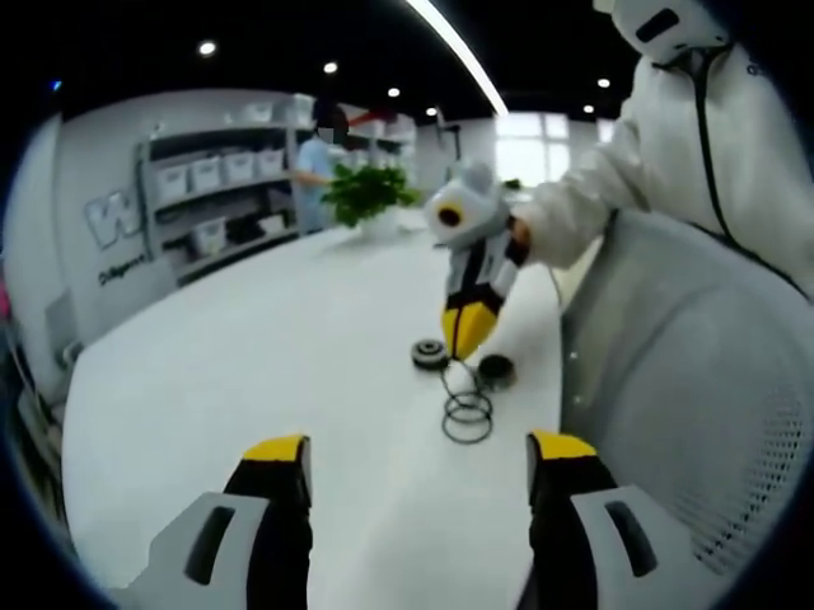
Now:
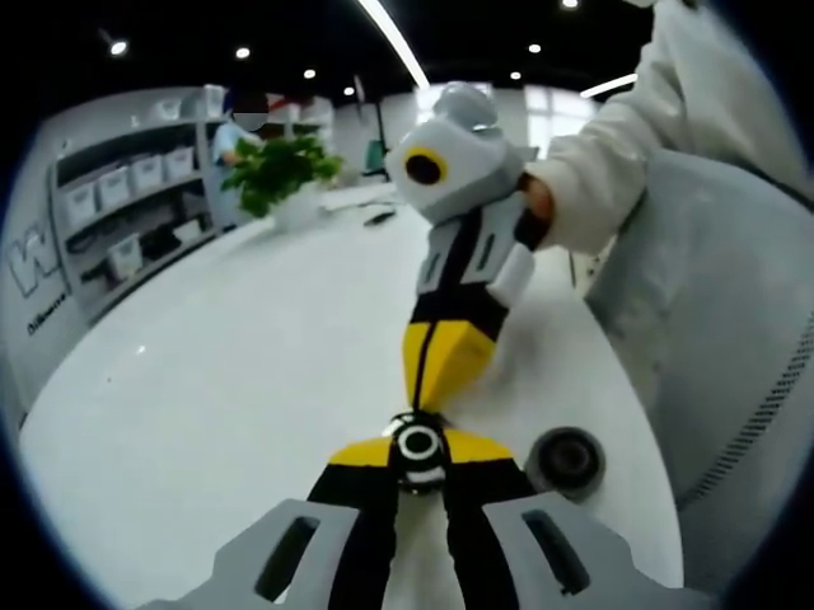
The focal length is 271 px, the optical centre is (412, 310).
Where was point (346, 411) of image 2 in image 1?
[400, 339]
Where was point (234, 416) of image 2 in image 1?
[337, 337]
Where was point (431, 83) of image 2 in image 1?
[510, 110]
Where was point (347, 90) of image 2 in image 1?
[430, 111]
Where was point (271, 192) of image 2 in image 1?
[361, 209]
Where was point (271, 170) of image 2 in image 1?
[362, 193]
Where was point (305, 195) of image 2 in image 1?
[389, 214]
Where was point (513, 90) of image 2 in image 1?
[586, 123]
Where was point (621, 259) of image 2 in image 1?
[586, 285]
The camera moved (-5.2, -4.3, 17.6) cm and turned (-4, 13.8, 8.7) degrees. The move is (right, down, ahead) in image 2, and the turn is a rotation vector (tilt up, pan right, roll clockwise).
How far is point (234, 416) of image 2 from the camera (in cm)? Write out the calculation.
In image 1: (337, 337)
Lens distortion: too large to triangulate
Depth ≈ 15.9 cm
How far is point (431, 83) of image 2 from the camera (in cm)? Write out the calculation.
In image 1: (510, 110)
Lens distortion: too large to triangulate
Depth ≈ 349.6 cm
